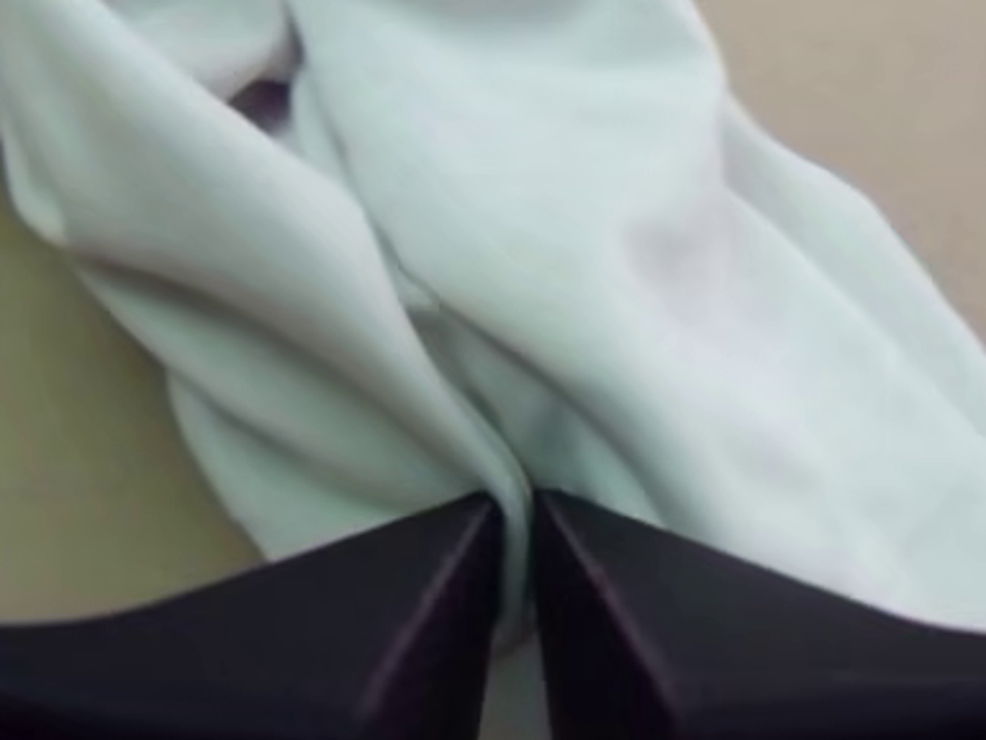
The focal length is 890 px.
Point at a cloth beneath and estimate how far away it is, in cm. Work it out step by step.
Location: (304, 8)
Endpoints: (251, 533), (727, 90)
Size in the image = √((727 - 251)² + (533 - 90)²) = 650 px
Actual size ≈ 9.3 cm
Distance = focal length · actual size / size in the image = 890 · 9.3 / 650 = 12.7 cm
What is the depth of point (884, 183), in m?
0.209
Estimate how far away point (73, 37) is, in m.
0.112
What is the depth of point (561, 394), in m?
0.106
